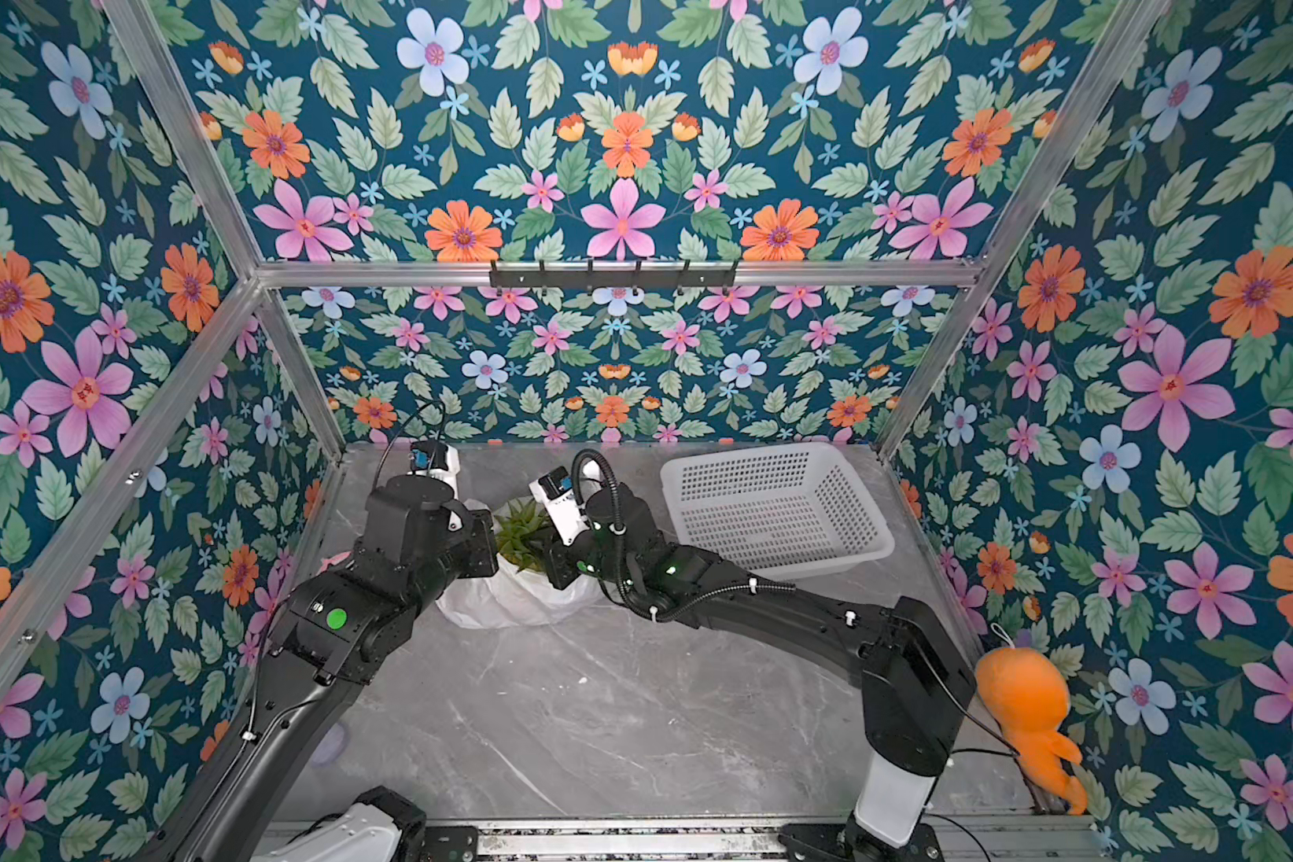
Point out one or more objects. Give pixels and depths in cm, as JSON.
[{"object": "orange plush toy", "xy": [1024, 692], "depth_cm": 82.2}, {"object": "black hook rail", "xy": [687, 277], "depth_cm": 93.1}, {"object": "grey purple sponge", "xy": [331, 745], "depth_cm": 82.9}]
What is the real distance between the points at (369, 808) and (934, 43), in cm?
114.9
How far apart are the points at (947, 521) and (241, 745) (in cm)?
115.6
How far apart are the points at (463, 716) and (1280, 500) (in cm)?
98.0
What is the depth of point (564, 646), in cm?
94.9
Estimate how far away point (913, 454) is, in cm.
118.5
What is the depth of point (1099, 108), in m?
0.76
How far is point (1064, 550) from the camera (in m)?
0.83
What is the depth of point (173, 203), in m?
0.79
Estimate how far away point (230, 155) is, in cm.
82.5
